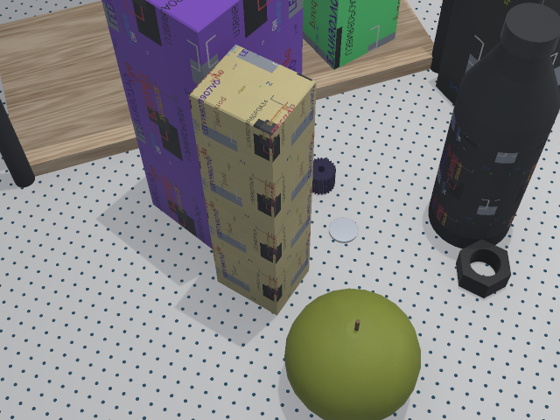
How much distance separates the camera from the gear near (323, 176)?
0.580 meters
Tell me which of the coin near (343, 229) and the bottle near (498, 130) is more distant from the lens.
the coin
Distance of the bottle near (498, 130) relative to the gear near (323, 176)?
0.155 meters
